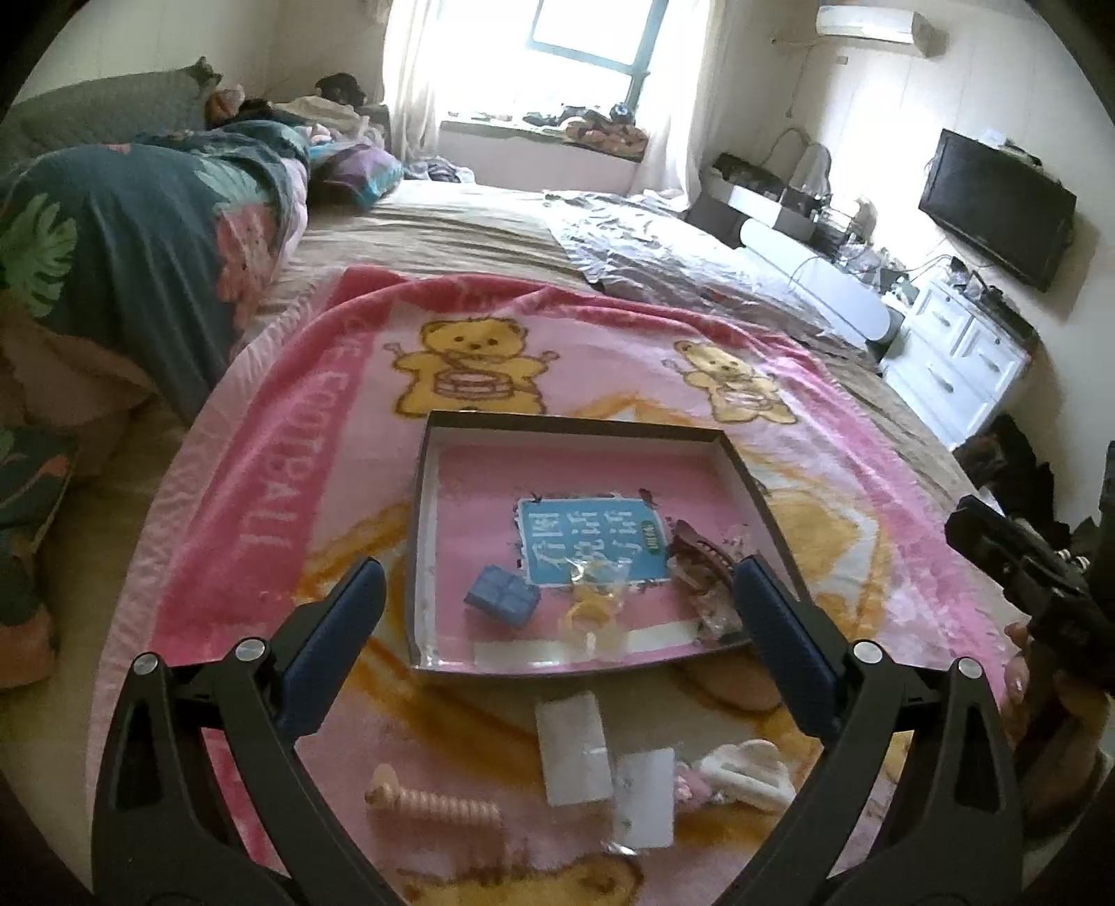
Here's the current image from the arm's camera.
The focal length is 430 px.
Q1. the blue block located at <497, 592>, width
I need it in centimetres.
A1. 4.2cm

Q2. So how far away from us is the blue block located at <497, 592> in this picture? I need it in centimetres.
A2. 26.2cm

